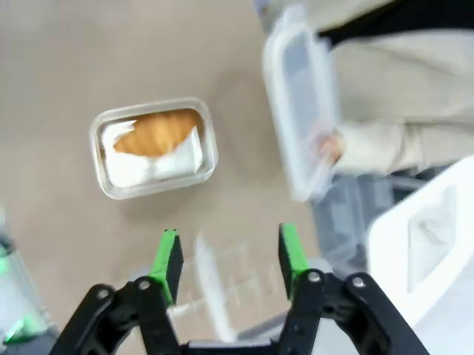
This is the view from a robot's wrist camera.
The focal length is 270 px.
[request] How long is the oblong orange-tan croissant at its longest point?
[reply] 12.2 centimeters
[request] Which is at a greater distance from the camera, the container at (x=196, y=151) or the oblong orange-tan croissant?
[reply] the container
